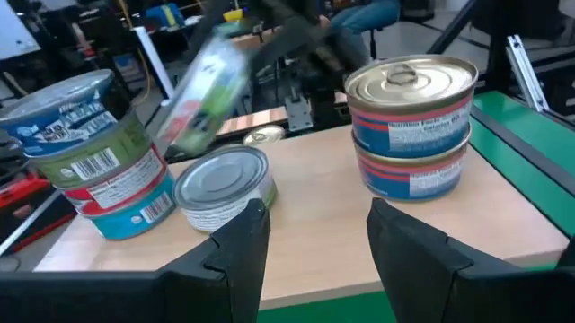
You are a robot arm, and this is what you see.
Could you tell me how far apart the spot at (x=130, y=205) and the spot at (x=383, y=78) really are?
A: 23 cm
B: 48 cm
A
What's the range from the camera to the spot at (x=41, y=141)?
A: 20 cm
B: 5 cm
C: 10 cm
A
What's the depth of the spot at (x=30, y=49) in this frame?
A: 334 cm
B: 491 cm
C: 723 cm
A
50 cm: is the spot at (x=130, y=205) farther than that from the camera?
A: Yes
B: No
B
is the spot at (x=236, y=267) behind the spot at (x=383, y=78) depth-wise
A: Yes
B: No
B
More than 200 cm between the camera and the spot at (x=57, y=44)?
A: No
B: Yes
B
